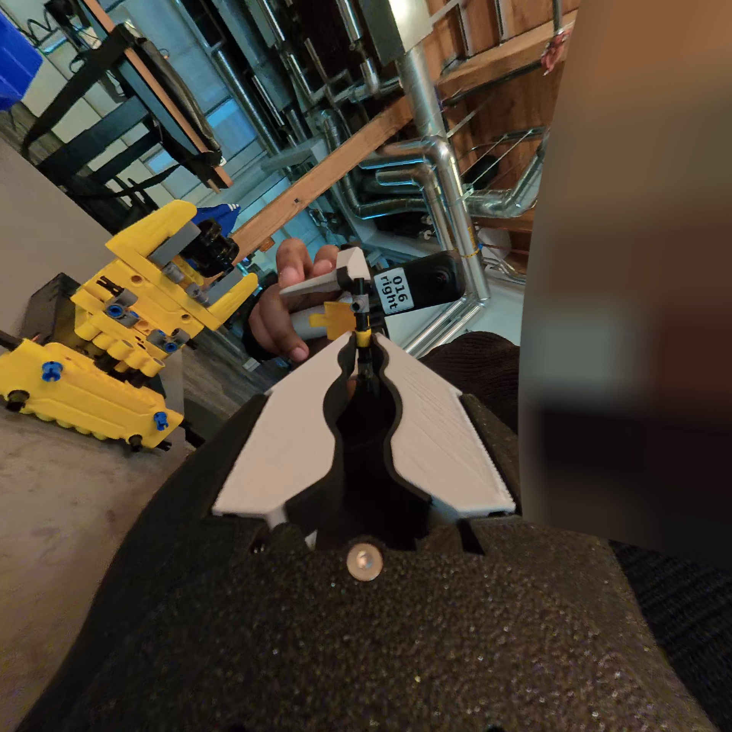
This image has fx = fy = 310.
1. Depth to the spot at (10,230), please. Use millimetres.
I'd say 234mm.
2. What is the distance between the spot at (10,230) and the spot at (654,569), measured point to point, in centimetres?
Roughly 48.3cm.
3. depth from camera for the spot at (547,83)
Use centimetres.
The spot at (547,83) sits about 231.4cm away.
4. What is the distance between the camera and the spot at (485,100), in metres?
Looks like 2.737m.
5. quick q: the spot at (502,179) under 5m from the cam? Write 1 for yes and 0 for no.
1
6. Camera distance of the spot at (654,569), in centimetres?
It's roughly 16.6cm from the lens.
